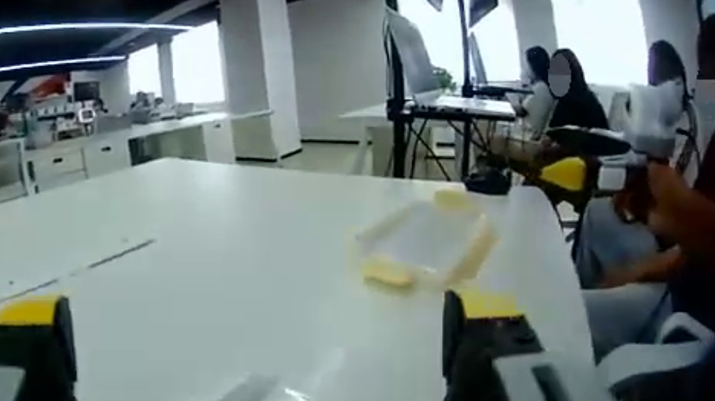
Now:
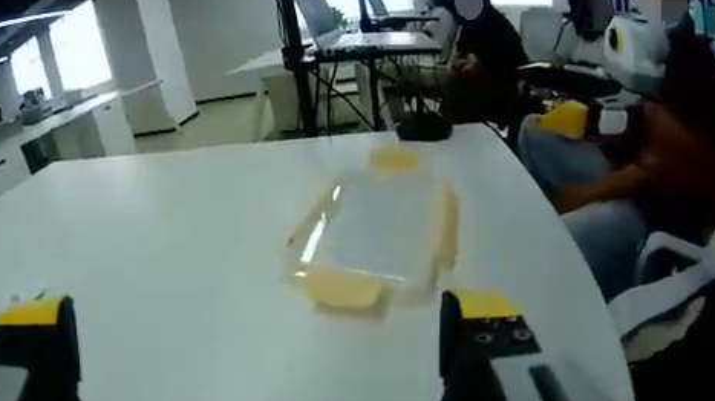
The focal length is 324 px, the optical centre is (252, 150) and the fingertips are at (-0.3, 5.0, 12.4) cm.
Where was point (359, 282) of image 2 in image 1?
[401, 267]
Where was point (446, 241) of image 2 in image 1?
[474, 259]
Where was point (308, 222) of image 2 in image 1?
[376, 230]
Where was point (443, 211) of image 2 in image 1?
[478, 240]
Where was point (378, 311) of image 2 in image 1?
[409, 290]
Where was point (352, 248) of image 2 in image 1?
[404, 248]
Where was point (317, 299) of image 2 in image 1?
[368, 273]
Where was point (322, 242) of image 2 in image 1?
[383, 242]
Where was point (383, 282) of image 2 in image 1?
[419, 271]
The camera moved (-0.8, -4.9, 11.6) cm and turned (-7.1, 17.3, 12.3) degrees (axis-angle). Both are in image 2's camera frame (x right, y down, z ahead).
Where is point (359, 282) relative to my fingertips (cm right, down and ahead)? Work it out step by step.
Same point in image 1: (401, 267)
Lens distortion: large, but it mostly cancels out here
Without the rotation = (401, 267) rotated by (7.1, -17.3, -12.3) degrees = (306, 195)
Parallax in y = 195 − 282 = -87 px
Pixels from centre = 195 − 150 = 45 px
Depth = (focal length × move down − pixels from centre × move ahead) / parallax = (324 × (-4.9) − 45 × 11.6) / (-87) = (-1587.6 − 522) / (-87) = -2109.6 / (-87) = 24.2 cm
Right of the camera ≈ 8.9 cm
Down from the camera ≈ 11.1 cm
Offset = (right, down, depth) − fingertips = (8.9, 11.1, 24.2) − (-0.3, 5.0, 12.4) = (9.2, 6.1, 11.8) cm
Between the fingers? no
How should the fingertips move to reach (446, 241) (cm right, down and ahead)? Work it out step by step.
Same point in image 1: (474, 259)
Lens distortion: too large to triangulate
Estimated depth ≈ 25.2 cm
Right of the camera ≈ 18.0 cm
Down from the camera ≈ 8.4 cm
Offset = (right, down, depth) − fingertips = (18.0, 8.4, 25.2) − (-0.3, 5.0, 12.4) = (18.3, 3.4, 12.8) cm
Between the fingers? no
